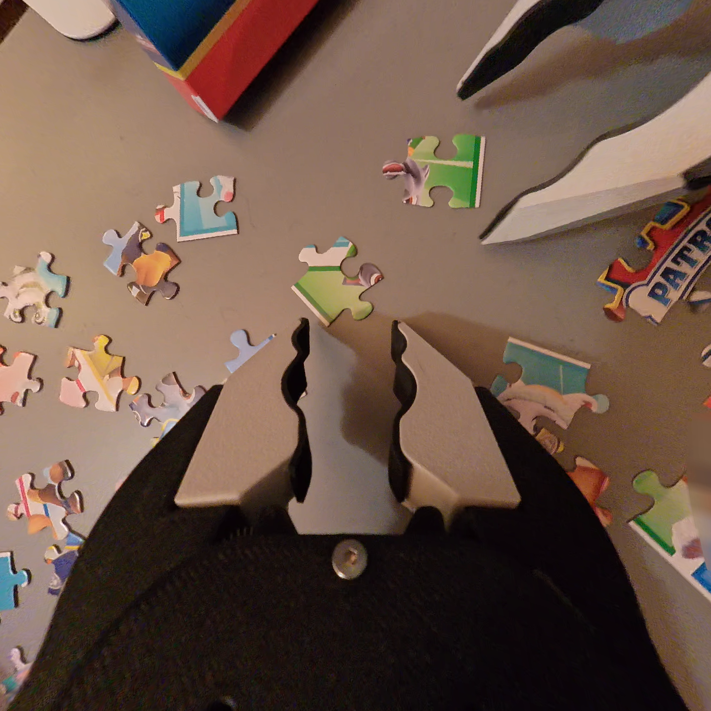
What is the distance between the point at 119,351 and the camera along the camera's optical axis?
177mm

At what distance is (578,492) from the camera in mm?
64

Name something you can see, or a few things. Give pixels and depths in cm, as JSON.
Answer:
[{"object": "grey table", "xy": [346, 96], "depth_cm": 16.3}]

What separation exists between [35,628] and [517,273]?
33.8cm

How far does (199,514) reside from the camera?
60mm

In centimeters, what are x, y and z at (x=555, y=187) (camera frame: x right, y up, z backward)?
(7.0, 5.9, -10.5)

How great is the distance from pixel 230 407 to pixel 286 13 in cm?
19.1

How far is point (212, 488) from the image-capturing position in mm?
65

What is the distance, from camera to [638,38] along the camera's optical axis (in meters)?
0.143

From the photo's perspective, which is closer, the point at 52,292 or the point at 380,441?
the point at 380,441

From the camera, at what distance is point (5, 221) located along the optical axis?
19.1 cm

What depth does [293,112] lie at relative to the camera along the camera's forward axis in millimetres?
167

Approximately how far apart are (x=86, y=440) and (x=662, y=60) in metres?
0.361

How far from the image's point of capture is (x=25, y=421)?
18.4 centimetres

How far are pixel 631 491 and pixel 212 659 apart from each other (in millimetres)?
176

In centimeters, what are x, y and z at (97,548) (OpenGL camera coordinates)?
(-4.7, -3.5, -5.5)

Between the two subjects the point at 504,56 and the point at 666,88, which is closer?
the point at 504,56

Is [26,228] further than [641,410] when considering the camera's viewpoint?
Yes
